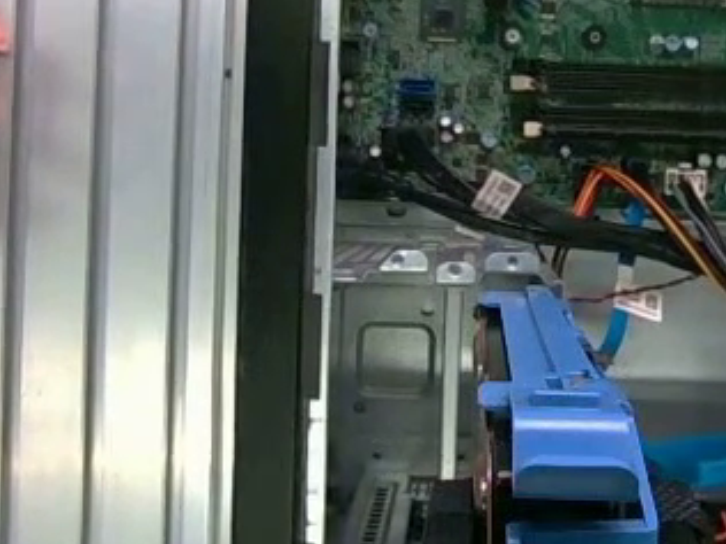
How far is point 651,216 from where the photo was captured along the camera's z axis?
1.263 feet

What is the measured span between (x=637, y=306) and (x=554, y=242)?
4.7 centimetres

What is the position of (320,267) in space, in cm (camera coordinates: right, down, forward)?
(-1.2, -0.2, 28.3)

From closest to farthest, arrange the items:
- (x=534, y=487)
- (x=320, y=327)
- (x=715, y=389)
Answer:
1. (x=534, y=487)
2. (x=320, y=327)
3. (x=715, y=389)

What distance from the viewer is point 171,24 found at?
44.9cm

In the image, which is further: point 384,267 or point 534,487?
point 384,267

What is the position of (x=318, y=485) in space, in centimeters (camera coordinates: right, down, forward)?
(-1.3, 6.5, 29.1)

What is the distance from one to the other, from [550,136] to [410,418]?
15.2 cm

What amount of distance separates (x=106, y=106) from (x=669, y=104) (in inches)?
10.61

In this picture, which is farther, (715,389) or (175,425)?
(175,425)

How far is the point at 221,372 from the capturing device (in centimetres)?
46.7

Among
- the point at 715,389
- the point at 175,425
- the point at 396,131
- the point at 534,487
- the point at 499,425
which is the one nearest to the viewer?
the point at 534,487

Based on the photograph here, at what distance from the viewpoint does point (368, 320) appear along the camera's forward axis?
1.472 feet

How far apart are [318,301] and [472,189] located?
104mm

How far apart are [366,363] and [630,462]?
0.325 meters

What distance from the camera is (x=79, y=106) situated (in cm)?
45.8

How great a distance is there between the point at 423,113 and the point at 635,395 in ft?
0.568

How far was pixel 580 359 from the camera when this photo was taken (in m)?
0.172

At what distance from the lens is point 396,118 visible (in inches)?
16.56

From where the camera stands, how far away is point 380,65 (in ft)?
1.377

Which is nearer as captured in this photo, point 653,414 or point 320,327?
point 320,327

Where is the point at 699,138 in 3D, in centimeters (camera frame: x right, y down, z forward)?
(15.5, -6.1, 40.1)

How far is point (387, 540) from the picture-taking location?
14.78 inches
